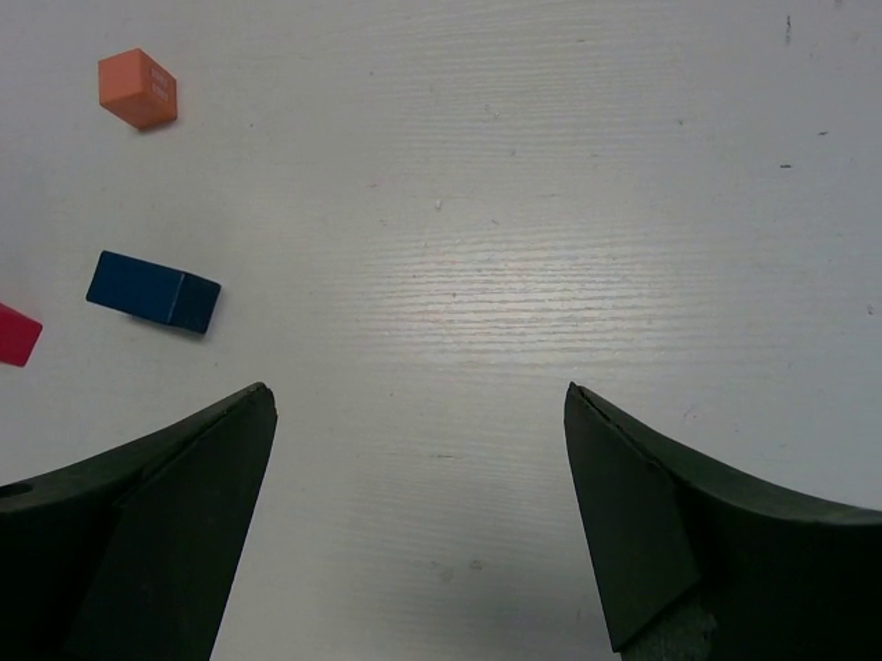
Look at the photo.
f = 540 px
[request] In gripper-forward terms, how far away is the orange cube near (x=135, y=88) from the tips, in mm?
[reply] Roughly 221 millimeters.
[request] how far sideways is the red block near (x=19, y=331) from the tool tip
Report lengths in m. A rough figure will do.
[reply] It's 0.25 meters to the left.
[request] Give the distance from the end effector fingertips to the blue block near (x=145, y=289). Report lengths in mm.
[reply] 207 millimeters, roughly.
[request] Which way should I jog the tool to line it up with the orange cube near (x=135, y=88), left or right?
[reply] For the orange cube near (x=135, y=88), it's left.
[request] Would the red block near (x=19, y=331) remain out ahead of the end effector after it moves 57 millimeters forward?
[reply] Yes.
